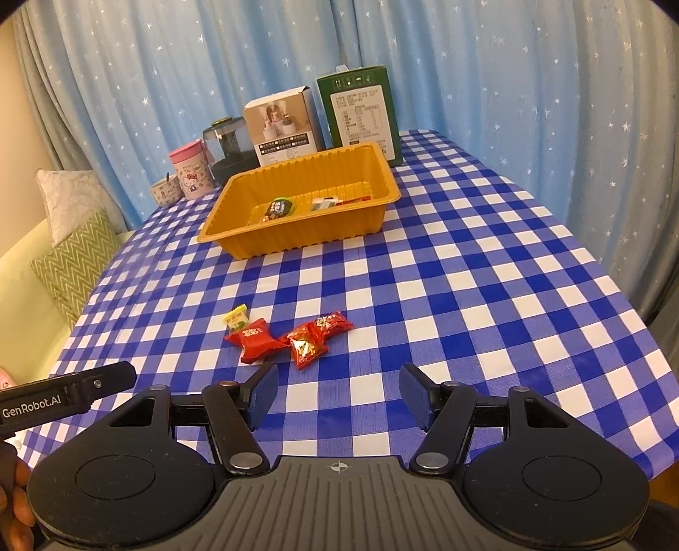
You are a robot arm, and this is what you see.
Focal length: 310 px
Find the depth of the spot at <537, 153>. [cm] No need to be exact. Digits only. -> 75
Find the depth of the spot at <439, 390>. [cm] No need to be exact. Digits only. -> 9
Find the depth of the spot at <189, 182>. [cm] No need to be exact. Digits only. -> 71
Find the depth of the spot at <419, 96>. [cm] No need to be exact. Digits only. -> 74
Find the depth of the spot at <285, 416>. [cm] No need to be exact. Digits only. -> 25
Find the depth of the spot at <199, 299>. [cm] No need to be exact. Digits only. -> 40
Please tell me the depth of the spot at <552, 152> as seen from the camera. [cm] No need to be exact. Digits only. -> 74
